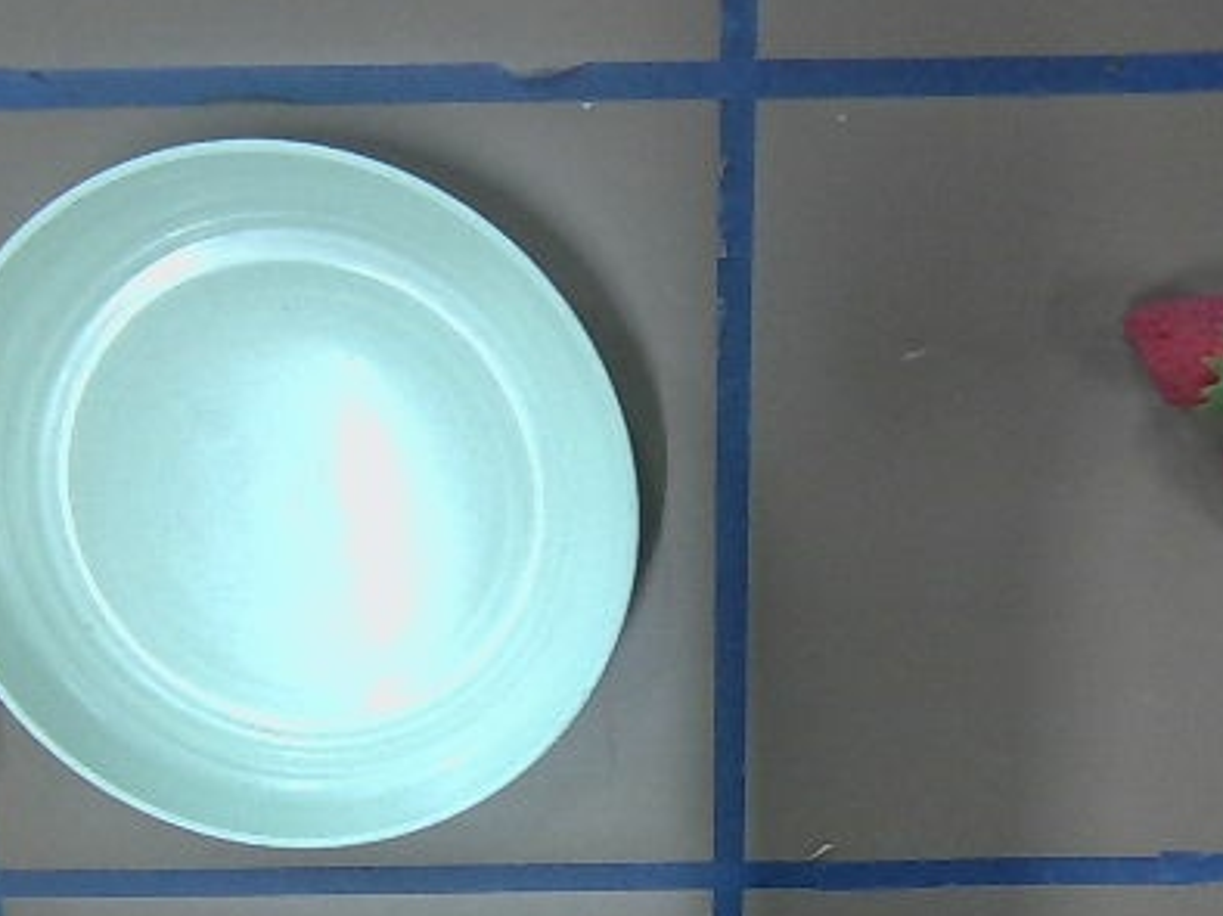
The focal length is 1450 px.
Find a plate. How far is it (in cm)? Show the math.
Position in the image: (280, 470)
Endpoints: (279, 144), (279, 843)
Apparent size = 843 - 144 = 699 px
Real size: about 19.5 cm
Distance = focal length * real size / apparent size = 1450 * 19.5 / 699 = 40.5 cm
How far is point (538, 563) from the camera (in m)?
0.417
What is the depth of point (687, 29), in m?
0.384
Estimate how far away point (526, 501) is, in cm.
41.3
